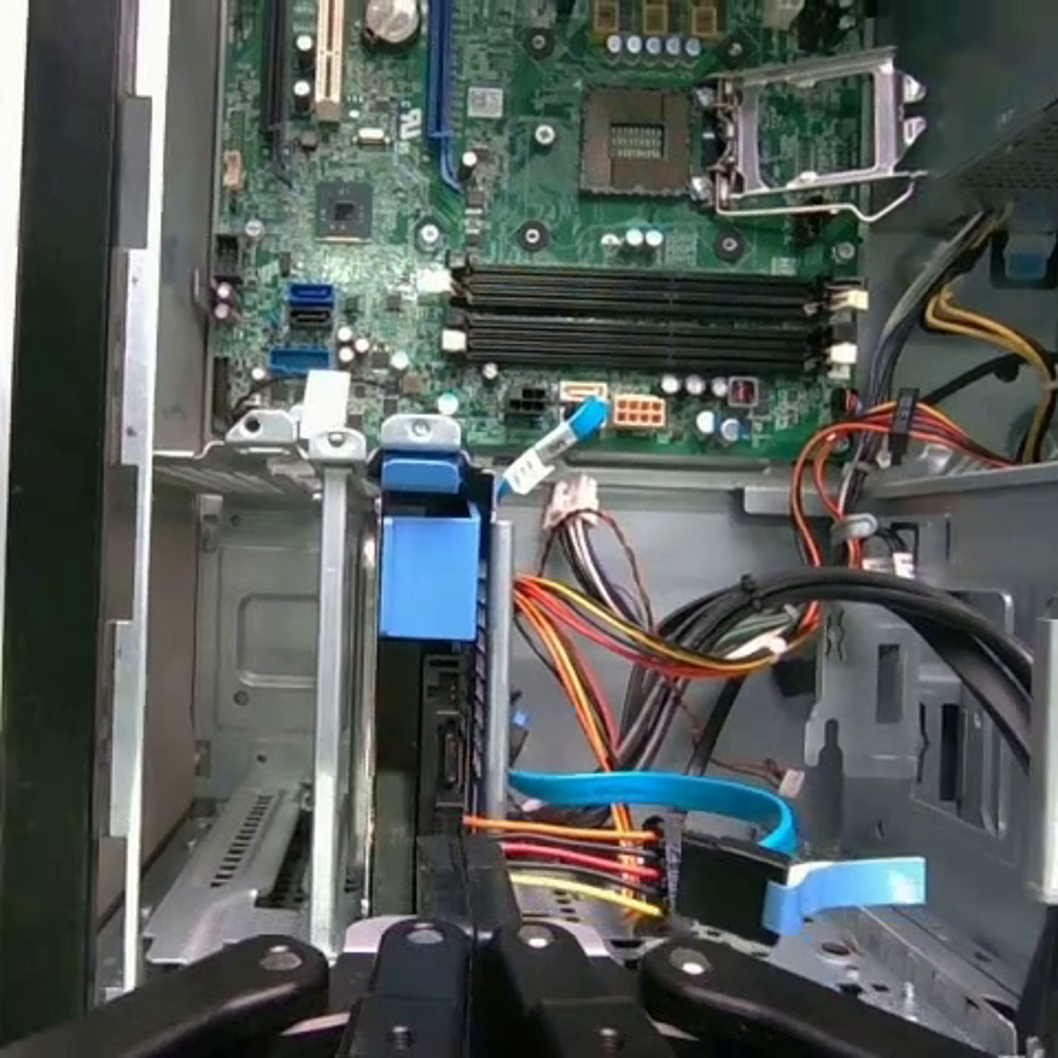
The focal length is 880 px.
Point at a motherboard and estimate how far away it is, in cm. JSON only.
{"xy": [470, 221], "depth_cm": 33.1}
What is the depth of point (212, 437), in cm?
33.3
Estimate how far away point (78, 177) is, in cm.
17.4
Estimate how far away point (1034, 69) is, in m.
0.25
